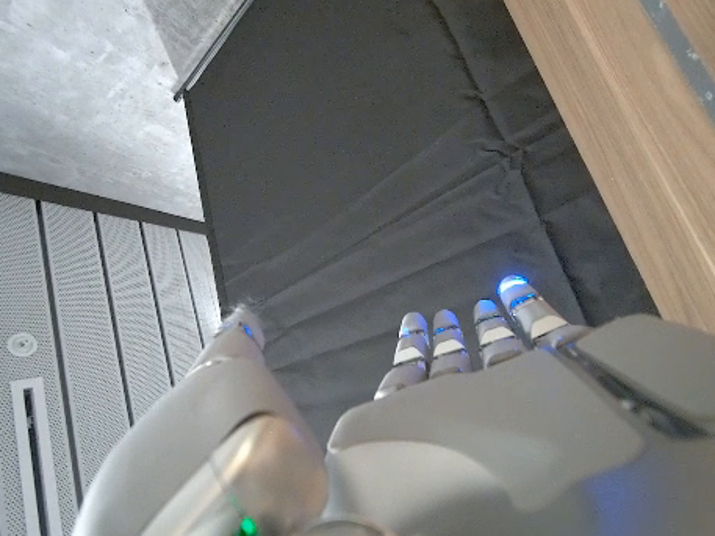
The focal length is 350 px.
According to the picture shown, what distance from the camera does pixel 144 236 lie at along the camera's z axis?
5.379 feet

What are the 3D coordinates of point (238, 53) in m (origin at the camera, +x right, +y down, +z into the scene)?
(-0.340, -0.561, 1.015)

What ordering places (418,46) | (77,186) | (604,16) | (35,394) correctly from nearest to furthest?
(604,16) < (418,46) < (35,394) < (77,186)

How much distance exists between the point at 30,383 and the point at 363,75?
1.312 metres

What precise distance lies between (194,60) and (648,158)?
123.8 centimetres

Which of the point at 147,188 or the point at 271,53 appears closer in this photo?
the point at 271,53

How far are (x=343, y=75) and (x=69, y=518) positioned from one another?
4.588 feet

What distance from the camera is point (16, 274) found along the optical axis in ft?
3.798

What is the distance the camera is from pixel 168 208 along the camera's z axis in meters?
1.774

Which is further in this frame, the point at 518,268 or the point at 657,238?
the point at 518,268

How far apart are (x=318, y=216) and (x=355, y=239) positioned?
11.7cm

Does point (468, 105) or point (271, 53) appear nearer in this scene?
point (468, 105)

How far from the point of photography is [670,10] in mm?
211

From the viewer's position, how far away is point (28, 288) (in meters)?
1.172

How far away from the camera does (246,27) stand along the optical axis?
3.292ft

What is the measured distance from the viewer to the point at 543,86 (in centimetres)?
56.5

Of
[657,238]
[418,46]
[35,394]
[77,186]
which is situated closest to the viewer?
[657,238]

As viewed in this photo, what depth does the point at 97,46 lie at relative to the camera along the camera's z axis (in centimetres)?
99.1

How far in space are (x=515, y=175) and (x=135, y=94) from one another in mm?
1213

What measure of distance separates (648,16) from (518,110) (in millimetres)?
372

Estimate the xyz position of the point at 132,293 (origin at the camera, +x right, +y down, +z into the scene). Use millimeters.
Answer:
(-972, 101, 1475)

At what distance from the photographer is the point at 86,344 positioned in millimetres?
1247

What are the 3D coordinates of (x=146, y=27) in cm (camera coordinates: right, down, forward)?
(-59.2, -61.9, 99.3)
